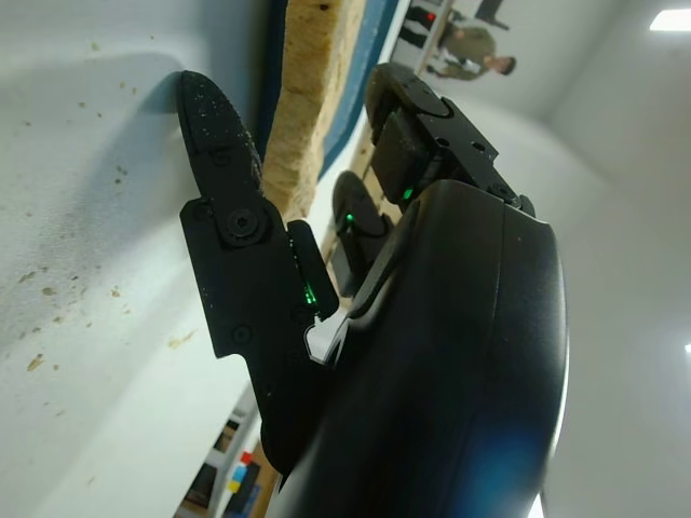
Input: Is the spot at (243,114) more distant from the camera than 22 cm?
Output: No.
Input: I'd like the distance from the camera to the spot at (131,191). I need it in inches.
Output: About 3.6 in.
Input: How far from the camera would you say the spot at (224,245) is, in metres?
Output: About 0.075 m.
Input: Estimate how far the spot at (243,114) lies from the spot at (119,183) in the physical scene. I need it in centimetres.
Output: About 6.4 cm.
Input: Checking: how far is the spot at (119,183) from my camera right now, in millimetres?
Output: About 87 mm.
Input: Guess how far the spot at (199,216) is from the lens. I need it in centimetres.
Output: About 7.7 cm.
